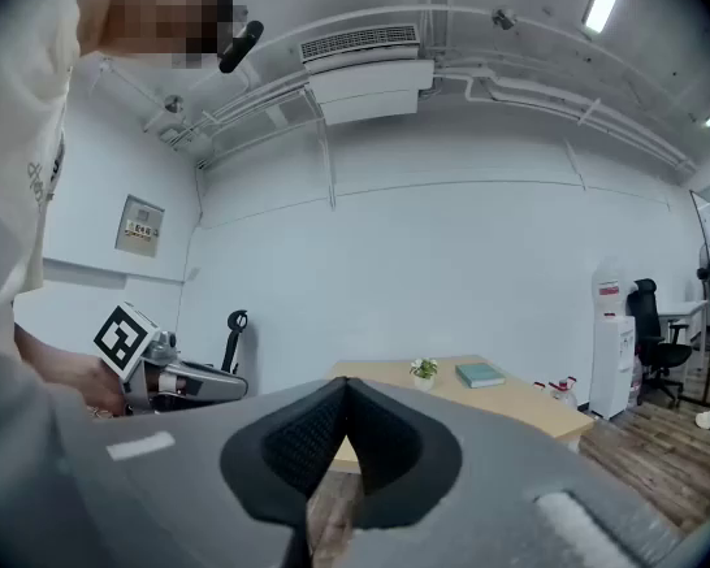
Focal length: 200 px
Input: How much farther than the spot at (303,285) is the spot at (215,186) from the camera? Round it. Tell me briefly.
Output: About 0.4 m.
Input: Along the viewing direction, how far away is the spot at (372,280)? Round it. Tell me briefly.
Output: Close to 1.5 m.
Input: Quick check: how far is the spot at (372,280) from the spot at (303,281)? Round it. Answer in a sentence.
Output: The distance is about 0.6 m.
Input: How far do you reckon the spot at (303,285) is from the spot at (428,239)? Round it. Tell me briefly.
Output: Estimated: 1.0 m.
